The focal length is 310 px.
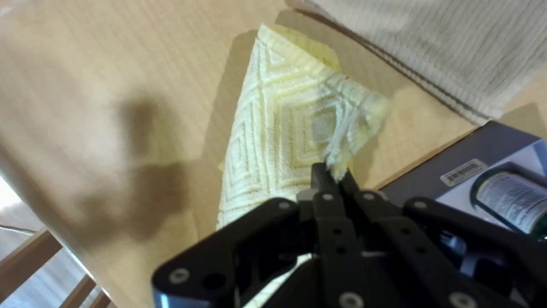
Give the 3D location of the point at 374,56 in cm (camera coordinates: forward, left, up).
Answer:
(26.4, -8.3, 8.3)

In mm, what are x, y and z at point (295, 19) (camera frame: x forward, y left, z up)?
(250, -16, 108)

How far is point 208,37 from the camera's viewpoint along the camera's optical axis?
0.826 ft

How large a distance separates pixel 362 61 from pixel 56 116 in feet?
0.864

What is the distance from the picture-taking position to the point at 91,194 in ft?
0.965

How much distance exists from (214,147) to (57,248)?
0.341 meters

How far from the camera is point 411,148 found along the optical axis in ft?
0.968

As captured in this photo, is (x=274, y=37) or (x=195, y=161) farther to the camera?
(x=195, y=161)

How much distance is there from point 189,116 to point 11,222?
1286mm

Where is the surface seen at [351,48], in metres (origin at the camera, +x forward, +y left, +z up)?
(0.260, -0.063, 0.088)

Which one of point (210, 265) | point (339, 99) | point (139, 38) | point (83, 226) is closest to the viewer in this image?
point (210, 265)

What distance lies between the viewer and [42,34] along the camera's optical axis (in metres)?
0.245

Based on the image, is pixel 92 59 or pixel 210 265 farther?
pixel 92 59

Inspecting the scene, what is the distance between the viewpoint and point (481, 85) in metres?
0.271

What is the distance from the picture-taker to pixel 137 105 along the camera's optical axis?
268 millimetres

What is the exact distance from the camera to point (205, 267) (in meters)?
0.089

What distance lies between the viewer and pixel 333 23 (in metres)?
0.253

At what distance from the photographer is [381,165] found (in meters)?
0.299

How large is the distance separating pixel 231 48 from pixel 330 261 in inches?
8.39

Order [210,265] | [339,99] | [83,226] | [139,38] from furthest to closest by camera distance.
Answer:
[83,226] > [139,38] > [339,99] > [210,265]

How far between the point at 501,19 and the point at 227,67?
22.6 cm

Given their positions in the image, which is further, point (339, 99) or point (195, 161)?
point (195, 161)

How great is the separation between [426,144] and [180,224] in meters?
0.249
